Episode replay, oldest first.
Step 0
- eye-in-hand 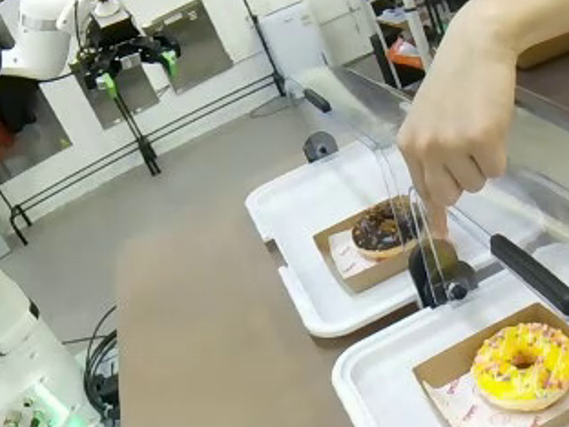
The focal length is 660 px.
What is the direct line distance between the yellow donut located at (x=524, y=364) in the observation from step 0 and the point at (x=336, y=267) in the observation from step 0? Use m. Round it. It comes to 0.3 m.
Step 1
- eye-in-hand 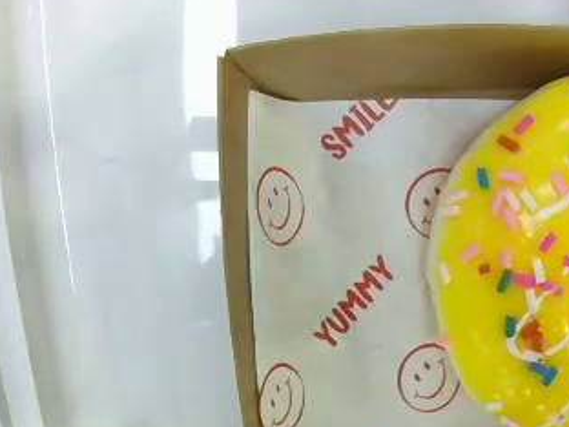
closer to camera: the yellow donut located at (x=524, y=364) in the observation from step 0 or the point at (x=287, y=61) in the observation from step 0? I'd say the yellow donut located at (x=524, y=364) in the observation from step 0.
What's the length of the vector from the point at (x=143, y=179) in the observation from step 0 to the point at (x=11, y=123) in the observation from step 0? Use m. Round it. Around 0.9 m.
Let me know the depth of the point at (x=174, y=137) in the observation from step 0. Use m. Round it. It's 4.3 m away.
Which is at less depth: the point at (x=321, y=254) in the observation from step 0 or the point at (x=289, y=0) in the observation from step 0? It's the point at (x=321, y=254) in the observation from step 0.
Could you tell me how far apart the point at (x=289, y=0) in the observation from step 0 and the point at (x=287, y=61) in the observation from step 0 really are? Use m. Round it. Estimated: 0.4 m.
